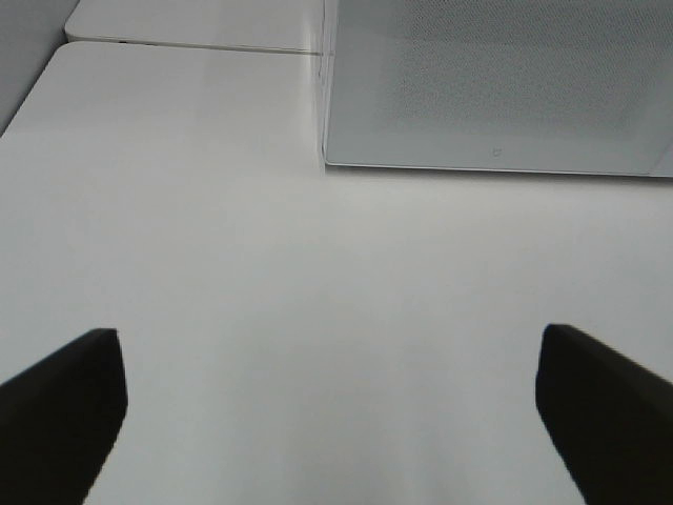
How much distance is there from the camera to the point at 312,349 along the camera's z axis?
387 millimetres

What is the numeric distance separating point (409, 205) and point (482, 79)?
0.128 metres

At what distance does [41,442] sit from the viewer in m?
0.089

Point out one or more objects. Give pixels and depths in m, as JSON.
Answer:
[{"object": "bare bench", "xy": [263, 263], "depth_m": 0.439}, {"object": "microwave", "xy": [495, 84], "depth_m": 0.436}]

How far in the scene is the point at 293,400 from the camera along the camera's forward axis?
14.21 inches

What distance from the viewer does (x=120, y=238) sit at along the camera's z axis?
1.474ft

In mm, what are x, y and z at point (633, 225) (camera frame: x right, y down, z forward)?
(278, -4, 487)

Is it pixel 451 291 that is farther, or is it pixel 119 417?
pixel 451 291

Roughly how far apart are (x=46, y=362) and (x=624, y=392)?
105mm

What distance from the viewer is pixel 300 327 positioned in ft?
1.309

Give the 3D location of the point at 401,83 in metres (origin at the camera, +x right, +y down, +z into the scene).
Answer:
(0.056, -0.122, 0.434)

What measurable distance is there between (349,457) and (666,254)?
0.336 m

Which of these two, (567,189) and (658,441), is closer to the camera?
(658,441)

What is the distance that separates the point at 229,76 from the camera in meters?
0.620

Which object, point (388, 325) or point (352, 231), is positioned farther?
point (352, 231)

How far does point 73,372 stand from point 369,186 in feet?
1.381

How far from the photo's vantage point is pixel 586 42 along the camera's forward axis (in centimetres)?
40.8

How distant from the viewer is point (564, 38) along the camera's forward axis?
0.405 m
